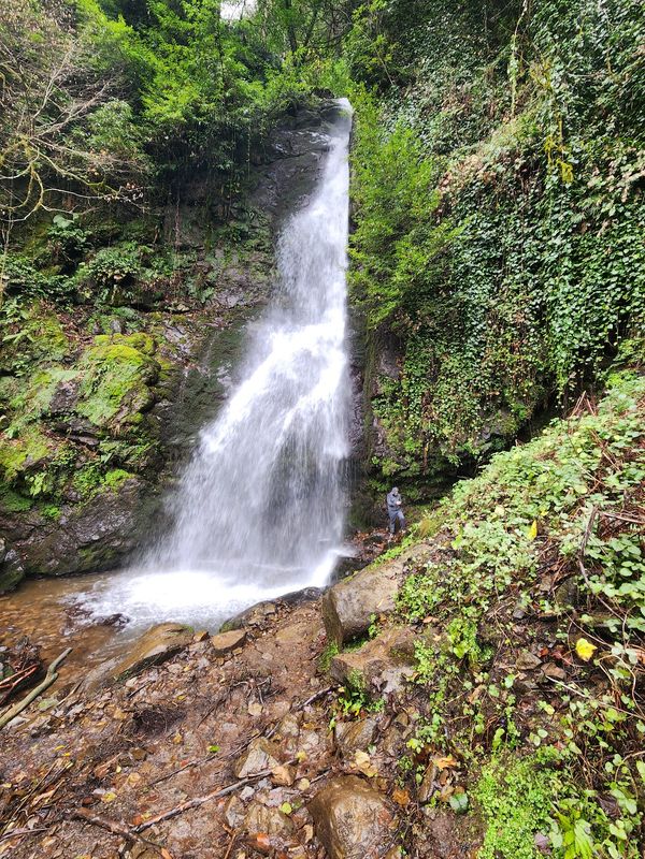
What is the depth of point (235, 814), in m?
2.49
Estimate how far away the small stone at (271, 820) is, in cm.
236.9
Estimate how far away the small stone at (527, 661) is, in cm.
222.1
